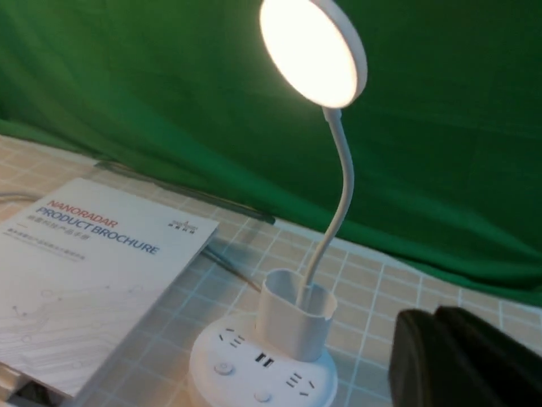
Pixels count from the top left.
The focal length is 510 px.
<question>Which is the far one, pixel (56, 114) or pixel (167, 390)?
Options: pixel (56, 114) | pixel (167, 390)</question>
<answer>pixel (56, 114)</answer>
<question>Answer this for the image: pixel (438, 351) closer to the camera than pixel (529, 224)?
Options: No | Yes</question>
<answer>Yes</answer>
<question>Who's farther from the camera here, pixel (230, 217) or pixel (70, 353)?
Options: pixel (70, 353) | pixel (230, 217)</question>
<answer>pixel (230, 217)</answer>
<question>camera to pixel (332, 196) distance pls
Options: 0.378 m | 0.203 m | 0.109 m | 0.703 m</question>
<answer>0.703 m</answer>
<question>Find the distance between pixel (230, 217) and pixel (332, 196).
Options: 0.096 m | 0.143 m</question>
<answer>0.143 m</answer>
<question>Report the point-to-point distance between pixel (167, 390) and pixel (70, 353).
Options: 0.093 m | 0.058 m</question>
<answer>0.093 m</answer>
